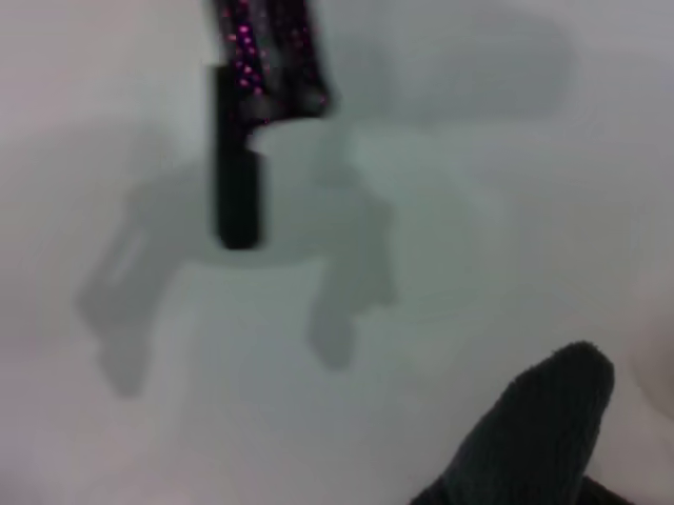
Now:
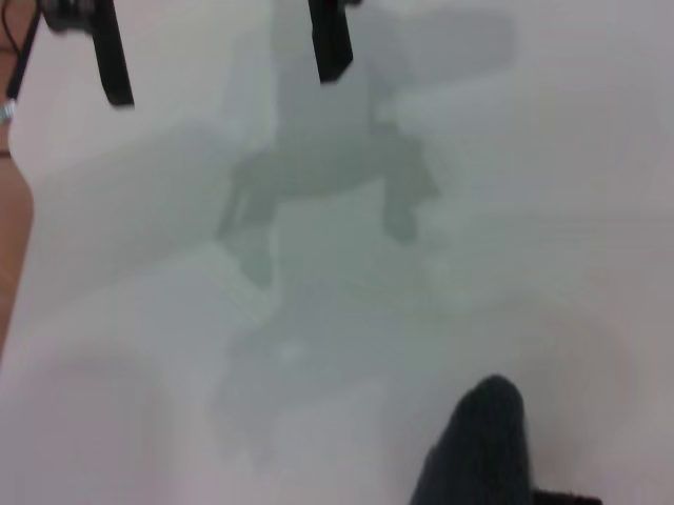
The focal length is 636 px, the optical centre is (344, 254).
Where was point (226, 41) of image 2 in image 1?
out of view
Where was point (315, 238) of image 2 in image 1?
[285, 332]
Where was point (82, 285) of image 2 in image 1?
out of view
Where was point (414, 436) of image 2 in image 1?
out of view
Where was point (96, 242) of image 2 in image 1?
out of view
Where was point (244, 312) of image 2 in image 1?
[178, 438]
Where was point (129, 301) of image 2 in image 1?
[20, 398]
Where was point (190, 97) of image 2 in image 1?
[137, 77]
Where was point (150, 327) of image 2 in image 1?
[46, 444]
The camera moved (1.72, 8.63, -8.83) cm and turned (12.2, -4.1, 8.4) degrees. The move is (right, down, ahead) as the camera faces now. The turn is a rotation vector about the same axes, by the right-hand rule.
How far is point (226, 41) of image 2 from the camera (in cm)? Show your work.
Match in image 1: out of view, so can't triangulate
Depth by eye ≈ 38.7 cm
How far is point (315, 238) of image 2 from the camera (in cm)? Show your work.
Match in image 1: (285, 332)
Lens distortion: small
With the camera's turn undone = (285, 332) rotated by (-12.2, 4.1, -8.4) degrees = (352, 479)
Disparity in y = 479 − 238 = 241 px
Pixels from centre = 479 − 254 = 225 px
Depth = (focal length × move down − pixels from centre × move ahead) / disparity = (636 × 8.63 − 225 × (-8.83)) / 241 = (5488.68 − (-1986.75)) / 241 = 7475.43 / 241 = 31.0 cm
